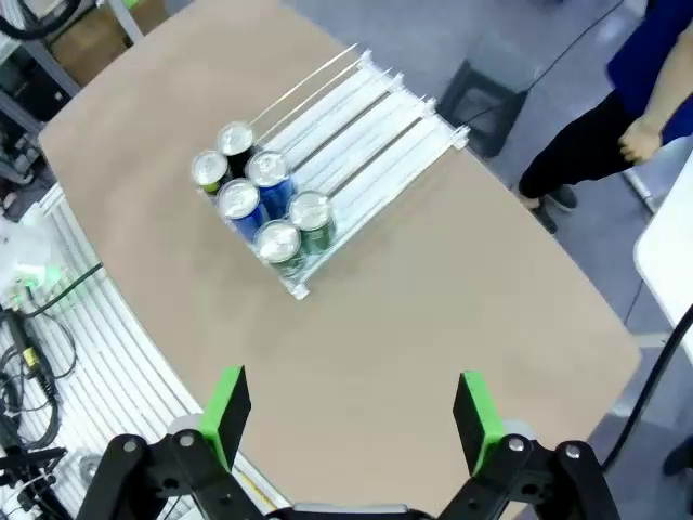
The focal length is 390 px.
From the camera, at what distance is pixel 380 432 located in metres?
0.543

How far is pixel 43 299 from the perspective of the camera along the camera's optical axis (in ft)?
2.328

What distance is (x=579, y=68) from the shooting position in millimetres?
1664

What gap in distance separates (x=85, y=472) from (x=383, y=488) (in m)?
0.639

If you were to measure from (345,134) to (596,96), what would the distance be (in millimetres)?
1826

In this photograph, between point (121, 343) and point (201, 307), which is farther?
point (121, 343)

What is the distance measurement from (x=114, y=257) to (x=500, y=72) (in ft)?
4.273

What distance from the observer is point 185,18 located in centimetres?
69.0

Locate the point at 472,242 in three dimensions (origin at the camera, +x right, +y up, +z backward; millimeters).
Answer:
(201, 48, -591)

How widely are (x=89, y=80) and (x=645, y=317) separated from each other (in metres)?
2.946

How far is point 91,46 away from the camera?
133.4 centimetres

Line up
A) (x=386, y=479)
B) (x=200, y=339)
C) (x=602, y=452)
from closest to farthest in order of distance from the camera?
1. (x=386, y=479)
2. (x=200, y=339)
3. (x=602, y=452)

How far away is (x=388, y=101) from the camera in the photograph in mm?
634

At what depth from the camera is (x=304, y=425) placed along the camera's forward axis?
546mm

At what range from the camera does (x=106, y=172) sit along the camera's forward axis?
0.625 m

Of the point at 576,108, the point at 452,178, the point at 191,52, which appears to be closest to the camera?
the point at 452,178

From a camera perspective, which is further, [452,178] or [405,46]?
[405,46]

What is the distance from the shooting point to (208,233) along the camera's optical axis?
1.970ft

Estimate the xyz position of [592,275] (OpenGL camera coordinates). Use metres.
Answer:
(1.091, -0.014, -1.476)

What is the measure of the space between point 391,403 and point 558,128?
5.495ft

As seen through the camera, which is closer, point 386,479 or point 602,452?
point 386,479

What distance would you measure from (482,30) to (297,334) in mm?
1944

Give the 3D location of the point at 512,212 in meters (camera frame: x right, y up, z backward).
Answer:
(0.278, 0.098, -0.599)
